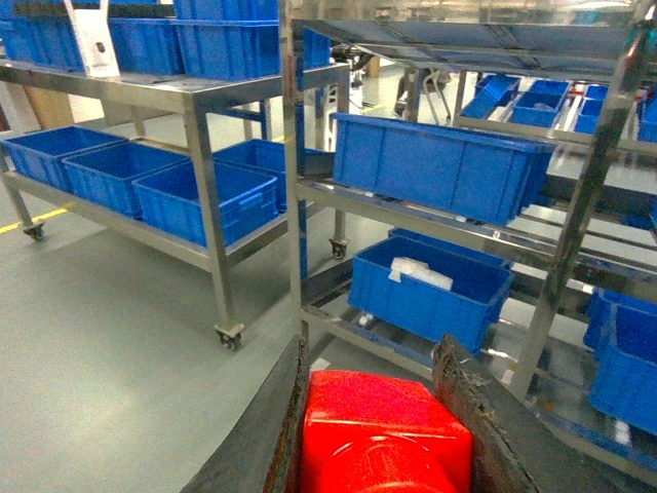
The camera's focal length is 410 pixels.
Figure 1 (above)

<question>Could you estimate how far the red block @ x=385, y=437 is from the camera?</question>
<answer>7.4 centimetres.</answer>
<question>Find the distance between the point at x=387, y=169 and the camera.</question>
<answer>98.4 centimetres.</answer>
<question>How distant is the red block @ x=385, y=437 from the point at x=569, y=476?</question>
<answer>2.9 centimetres.</answer>
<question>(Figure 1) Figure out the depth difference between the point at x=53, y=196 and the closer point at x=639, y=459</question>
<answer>92.3 centimetres.</answer>
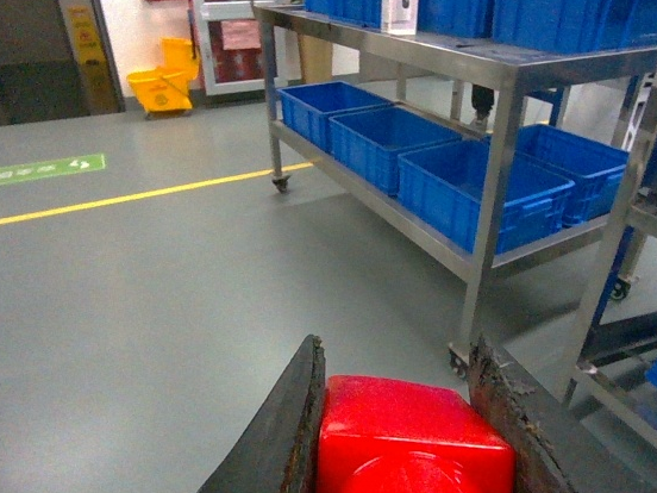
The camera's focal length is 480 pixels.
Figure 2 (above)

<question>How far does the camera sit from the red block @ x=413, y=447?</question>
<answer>7.5 centimetres.</answer>
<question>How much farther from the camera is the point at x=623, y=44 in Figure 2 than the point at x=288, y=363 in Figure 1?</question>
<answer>103.5 centimetres.</answer>
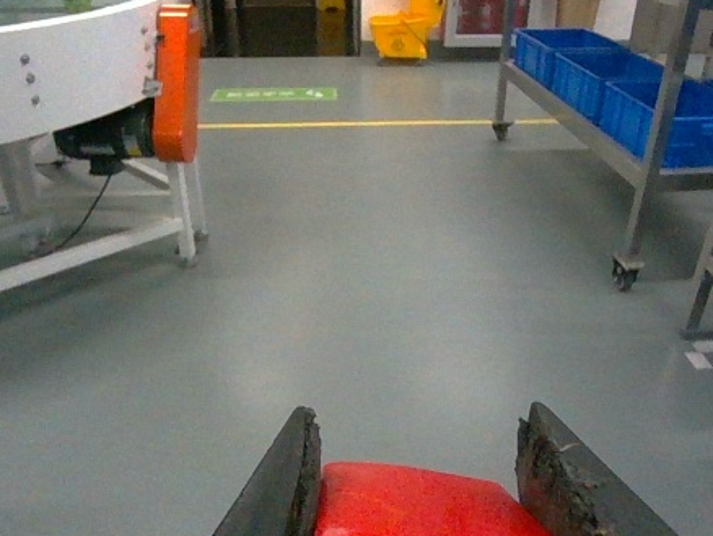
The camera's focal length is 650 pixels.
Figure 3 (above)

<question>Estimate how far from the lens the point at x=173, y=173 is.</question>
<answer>207.5 centimetres.</answer>
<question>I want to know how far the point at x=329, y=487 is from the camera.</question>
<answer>7.5 centimetres.</answer>
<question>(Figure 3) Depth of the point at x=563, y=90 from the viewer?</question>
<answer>257.1 centimetres.</answer>
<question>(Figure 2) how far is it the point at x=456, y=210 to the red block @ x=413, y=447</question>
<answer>126.9 centimetres.</answer>
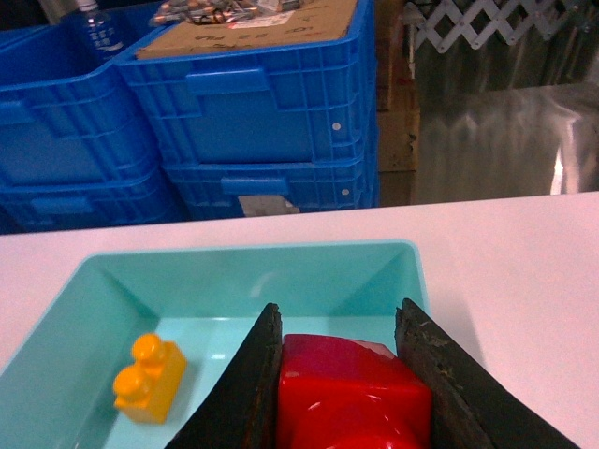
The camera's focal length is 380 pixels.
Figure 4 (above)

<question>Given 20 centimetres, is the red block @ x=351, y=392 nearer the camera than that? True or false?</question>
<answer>True.</answer>
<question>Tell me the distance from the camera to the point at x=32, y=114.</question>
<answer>49.9 centimetres.</answer>
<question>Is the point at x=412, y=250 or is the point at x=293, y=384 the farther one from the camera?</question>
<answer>The point at x=412, y=250.</answer>
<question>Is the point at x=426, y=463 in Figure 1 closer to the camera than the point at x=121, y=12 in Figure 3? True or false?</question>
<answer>True.</answer>
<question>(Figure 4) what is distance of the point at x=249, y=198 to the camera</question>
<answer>60.8 centimetres.</answer>
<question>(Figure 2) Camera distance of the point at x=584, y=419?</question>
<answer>127.6 centimetres.</answer>
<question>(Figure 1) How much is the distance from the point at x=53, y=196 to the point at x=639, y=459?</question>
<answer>220.4 centimetres.</answer>
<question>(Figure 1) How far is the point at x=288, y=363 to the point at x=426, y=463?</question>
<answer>3.3 centimetres.</answer>
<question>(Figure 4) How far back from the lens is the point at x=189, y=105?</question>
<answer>51.4 centimetres.</answer>
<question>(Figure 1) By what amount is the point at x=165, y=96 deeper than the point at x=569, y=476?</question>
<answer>103.9 centimetres.</answer>
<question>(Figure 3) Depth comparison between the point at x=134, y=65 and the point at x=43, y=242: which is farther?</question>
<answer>The point at x=43, y=242.</answer>
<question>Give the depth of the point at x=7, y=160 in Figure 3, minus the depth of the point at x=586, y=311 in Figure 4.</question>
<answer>176.1 centimetres.</answer>
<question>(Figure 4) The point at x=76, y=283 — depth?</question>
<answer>34.8 centimetres.</answer>
